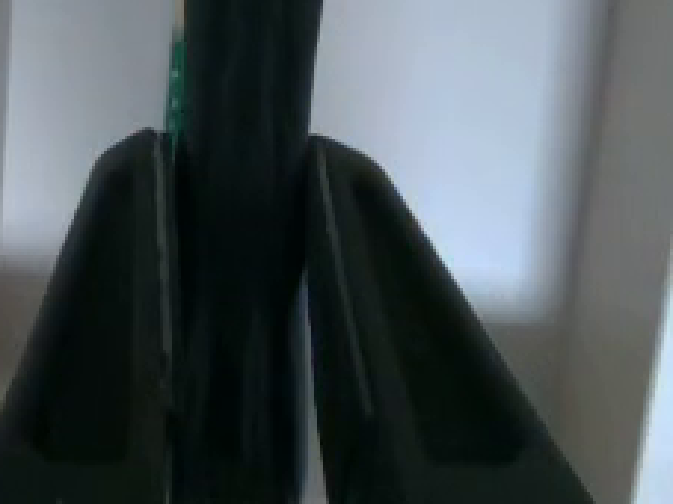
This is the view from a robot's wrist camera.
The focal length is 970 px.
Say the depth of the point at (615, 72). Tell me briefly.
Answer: The point at (615, 72) has a depth from the camera of 537 millimetres.
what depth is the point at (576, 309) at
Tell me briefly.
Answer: From the viewpoint of this photo, the point at (576, 309) is 561 millimetres away.
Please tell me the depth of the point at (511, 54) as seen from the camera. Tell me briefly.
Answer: The point at (511, 54) appears at a camera distance of 561 millimetres.
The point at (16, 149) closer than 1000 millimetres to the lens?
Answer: Yes.
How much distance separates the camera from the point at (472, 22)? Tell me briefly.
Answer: From the lens, the point at (472, 22) is about 557 millimetres away.
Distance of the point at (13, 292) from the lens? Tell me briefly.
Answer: The distance between the lens and the point at (13, 292) is 558 millimetres.
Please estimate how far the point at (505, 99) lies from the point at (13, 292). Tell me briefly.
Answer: The distance from the point at (505, 99) to the point at (13, 292) is 305 millimetres.
